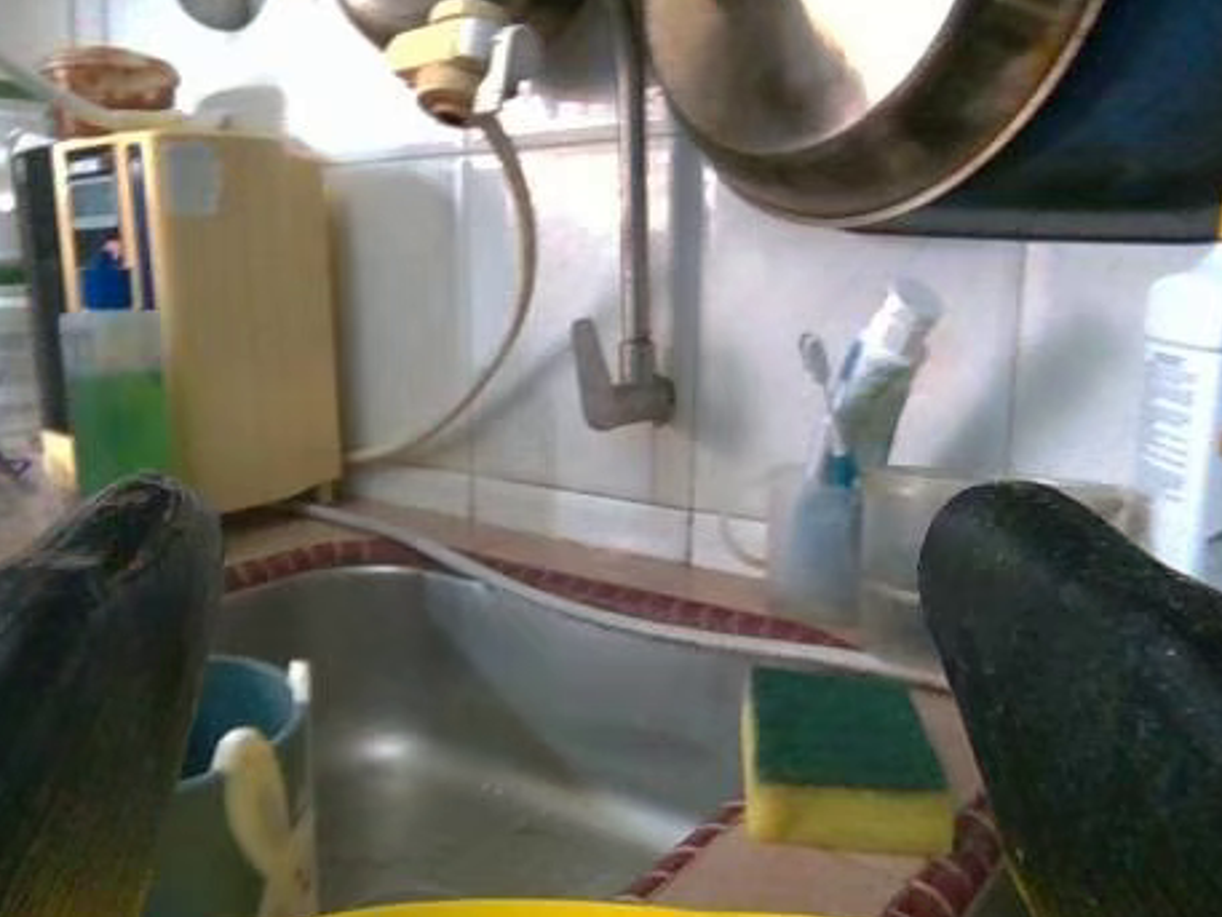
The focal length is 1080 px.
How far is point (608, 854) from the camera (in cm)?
64.6
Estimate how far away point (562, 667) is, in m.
0.674
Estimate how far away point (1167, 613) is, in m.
0.071
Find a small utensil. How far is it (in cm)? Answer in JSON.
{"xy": [215, 1], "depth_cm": 88.2}
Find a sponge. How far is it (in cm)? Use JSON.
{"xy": [843, 771], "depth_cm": 38.0}
